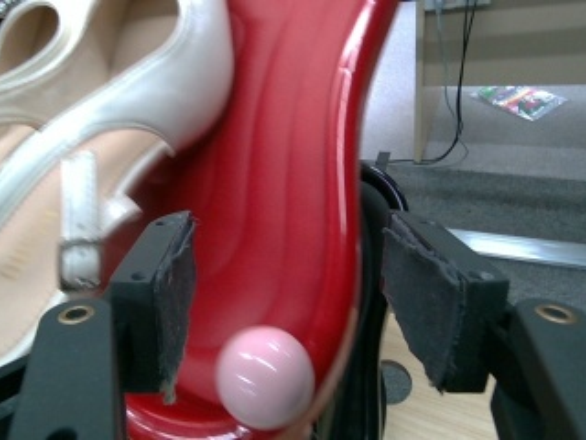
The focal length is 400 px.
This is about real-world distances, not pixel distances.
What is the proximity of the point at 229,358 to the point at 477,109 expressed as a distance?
2.027 meters

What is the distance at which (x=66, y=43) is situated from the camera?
182 millimetres

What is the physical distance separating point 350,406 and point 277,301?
0.182 meters

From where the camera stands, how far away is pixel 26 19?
20.8 cm

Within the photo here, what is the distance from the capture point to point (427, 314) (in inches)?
3.30

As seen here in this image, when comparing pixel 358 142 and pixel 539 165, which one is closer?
pixel 358 142

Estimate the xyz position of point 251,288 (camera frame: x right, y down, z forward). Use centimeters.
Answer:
(-1.8, 2.9, 16.9)

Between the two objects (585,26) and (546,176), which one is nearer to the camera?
(585,26)

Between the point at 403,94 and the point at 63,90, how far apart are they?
6.270 feet

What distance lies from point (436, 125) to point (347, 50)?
182.2 centimetres

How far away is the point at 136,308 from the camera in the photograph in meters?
0.068

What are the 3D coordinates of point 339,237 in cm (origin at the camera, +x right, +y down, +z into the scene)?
(1.8, 0.7, 16.1)

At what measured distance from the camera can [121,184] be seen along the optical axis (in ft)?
0.483

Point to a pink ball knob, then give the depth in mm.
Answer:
[264,376], 123 mm

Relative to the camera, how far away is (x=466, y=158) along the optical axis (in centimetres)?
167.8

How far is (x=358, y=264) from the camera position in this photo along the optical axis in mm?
162

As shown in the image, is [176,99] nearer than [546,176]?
Yes

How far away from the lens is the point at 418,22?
135.4cm
